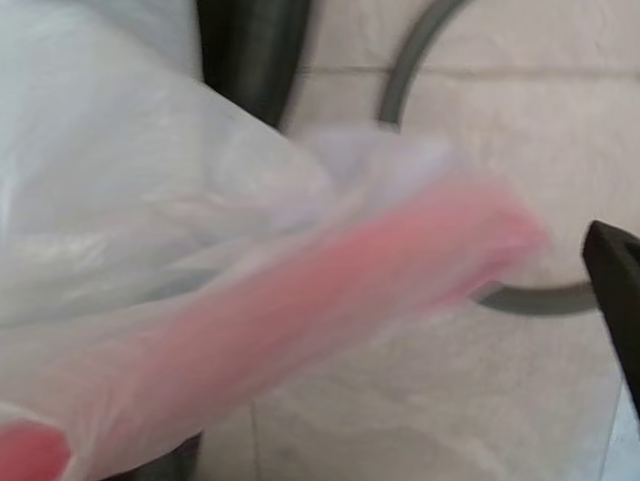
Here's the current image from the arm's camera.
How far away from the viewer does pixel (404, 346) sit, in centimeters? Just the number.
44.1
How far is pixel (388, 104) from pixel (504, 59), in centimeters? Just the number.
7.7
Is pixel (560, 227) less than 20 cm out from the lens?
nope
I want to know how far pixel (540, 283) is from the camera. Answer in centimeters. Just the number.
42.4
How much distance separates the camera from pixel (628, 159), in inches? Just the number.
15.2
